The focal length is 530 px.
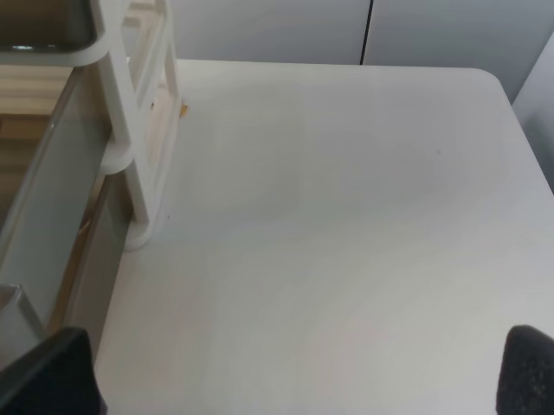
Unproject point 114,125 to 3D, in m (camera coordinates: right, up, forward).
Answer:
(-0.113, 0.057, 0.365)

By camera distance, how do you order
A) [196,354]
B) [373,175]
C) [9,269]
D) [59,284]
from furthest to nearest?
[373,175], [196,354], [59,284], [9,269]

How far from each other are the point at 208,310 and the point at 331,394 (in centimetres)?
11.2

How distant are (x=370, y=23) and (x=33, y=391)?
68.3 cm

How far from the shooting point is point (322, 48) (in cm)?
72.4

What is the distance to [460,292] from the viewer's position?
0.441m

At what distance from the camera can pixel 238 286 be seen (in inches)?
16.89

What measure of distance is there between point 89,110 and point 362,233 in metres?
0.253

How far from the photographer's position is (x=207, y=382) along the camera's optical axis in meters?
0.377

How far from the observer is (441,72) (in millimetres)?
639

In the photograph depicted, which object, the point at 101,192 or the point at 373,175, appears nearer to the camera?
the point at 101,192

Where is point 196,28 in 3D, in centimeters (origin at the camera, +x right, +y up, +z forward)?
(-10.9, 23.7, 69.7)

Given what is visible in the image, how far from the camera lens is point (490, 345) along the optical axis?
1.353 ft

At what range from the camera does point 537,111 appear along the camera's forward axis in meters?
0.731

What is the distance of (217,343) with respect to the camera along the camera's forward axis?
1.299ft

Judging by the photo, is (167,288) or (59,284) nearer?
(59,284)

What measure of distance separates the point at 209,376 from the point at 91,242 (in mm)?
127

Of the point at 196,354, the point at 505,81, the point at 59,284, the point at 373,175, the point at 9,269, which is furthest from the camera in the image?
the point at 505,81

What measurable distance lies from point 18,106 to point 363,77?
1.216 feet

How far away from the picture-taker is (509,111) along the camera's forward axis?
0.600 m

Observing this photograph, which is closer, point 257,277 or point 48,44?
point 48,44

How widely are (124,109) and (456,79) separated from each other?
42.6 centimetres

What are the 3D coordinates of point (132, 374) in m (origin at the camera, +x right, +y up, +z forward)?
(-0.103, -0.118, 0.377)
